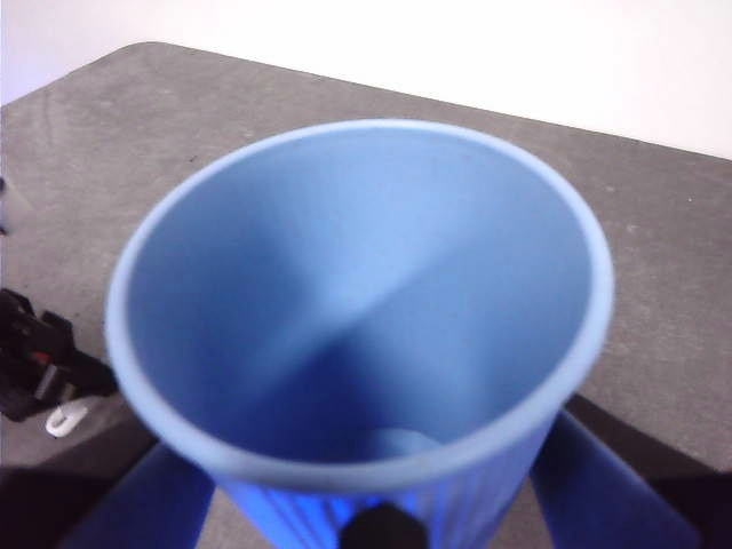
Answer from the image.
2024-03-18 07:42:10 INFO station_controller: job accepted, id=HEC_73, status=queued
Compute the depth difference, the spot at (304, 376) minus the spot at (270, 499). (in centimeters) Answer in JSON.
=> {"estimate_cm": 7.3}
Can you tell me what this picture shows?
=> A gripper is at an open-topped blue cup with ribbed sides, over a dark grey surface with some black items at the left and a pale background behind.
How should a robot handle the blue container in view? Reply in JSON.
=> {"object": "blue container", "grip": "hold it by opposite sides", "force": "gentle, to avoid squeezing it out of shape", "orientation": "keep the open end up"}
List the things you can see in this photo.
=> Blue cup, gripper fingers, dark objects, grey surface
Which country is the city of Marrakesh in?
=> Morocco
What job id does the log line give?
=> HEC_73
